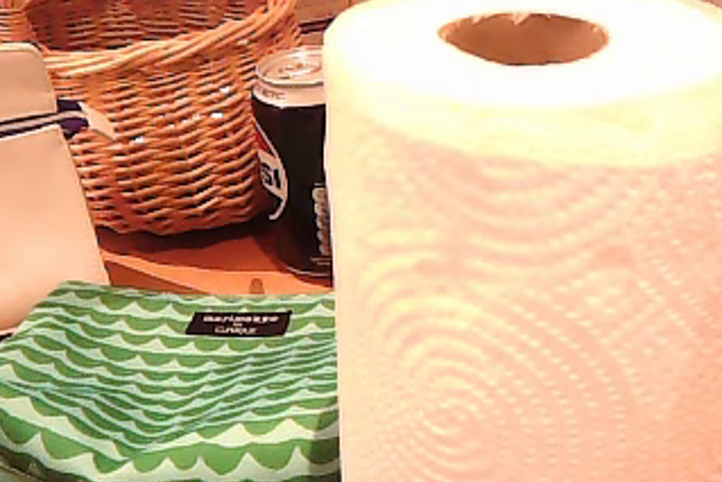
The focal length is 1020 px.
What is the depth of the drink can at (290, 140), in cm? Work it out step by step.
True size ≈ 12.0 cm
Edges: (287, 51), (296, 272)
Apparent size = √((296 - 287)² + (272 - 51)²) = 221 px
Depth = focal length · true size / apparent size = 1020 · 12.0 / 221 = 55.4 cm
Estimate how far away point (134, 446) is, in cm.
42.0
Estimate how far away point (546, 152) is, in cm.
20.1
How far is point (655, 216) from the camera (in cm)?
18.8
